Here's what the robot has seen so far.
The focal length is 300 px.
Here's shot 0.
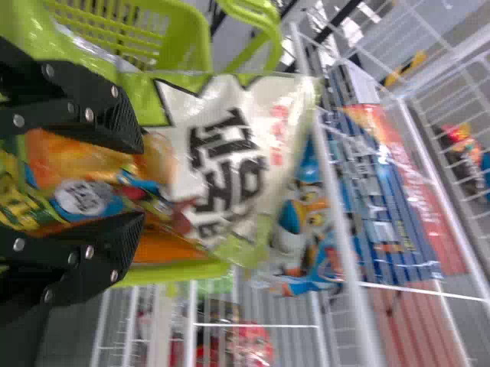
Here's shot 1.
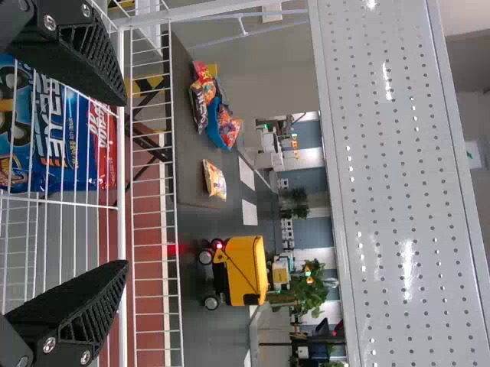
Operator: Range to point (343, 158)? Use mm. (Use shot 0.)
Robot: 440
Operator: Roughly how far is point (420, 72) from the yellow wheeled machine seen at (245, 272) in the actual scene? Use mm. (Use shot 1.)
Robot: 3130
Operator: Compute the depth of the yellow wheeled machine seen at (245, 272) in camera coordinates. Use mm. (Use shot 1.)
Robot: 3330
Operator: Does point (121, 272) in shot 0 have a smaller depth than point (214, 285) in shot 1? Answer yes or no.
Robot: yes
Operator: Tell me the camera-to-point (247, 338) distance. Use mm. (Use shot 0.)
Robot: 504
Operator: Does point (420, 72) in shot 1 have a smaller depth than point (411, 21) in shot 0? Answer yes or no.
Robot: yes
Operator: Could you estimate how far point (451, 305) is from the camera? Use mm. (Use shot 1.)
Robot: 390
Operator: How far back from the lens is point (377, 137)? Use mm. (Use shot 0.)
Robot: 450
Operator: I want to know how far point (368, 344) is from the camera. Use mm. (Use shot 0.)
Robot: 200
